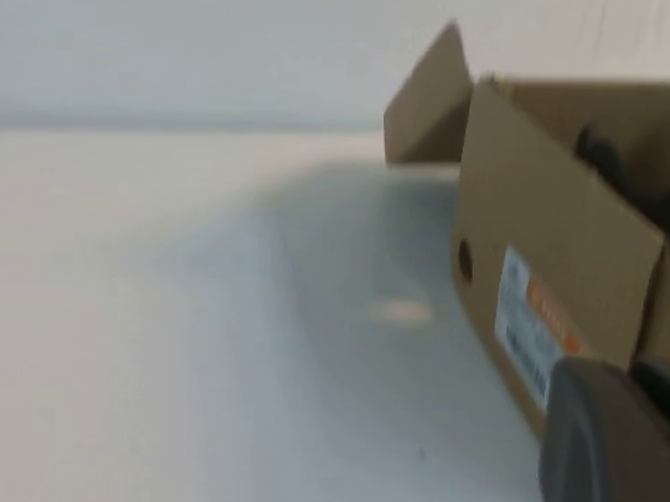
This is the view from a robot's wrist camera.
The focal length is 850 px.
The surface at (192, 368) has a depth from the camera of 17.3 in.
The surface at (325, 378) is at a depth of 17.3 in.
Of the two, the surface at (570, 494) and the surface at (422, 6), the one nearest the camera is the surface at (570, 494).
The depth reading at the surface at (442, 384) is 17.5 in.
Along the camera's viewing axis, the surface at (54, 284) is 19.9 in out.
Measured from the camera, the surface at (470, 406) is 16.8 in away.
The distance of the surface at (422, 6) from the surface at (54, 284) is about 16.2 in.
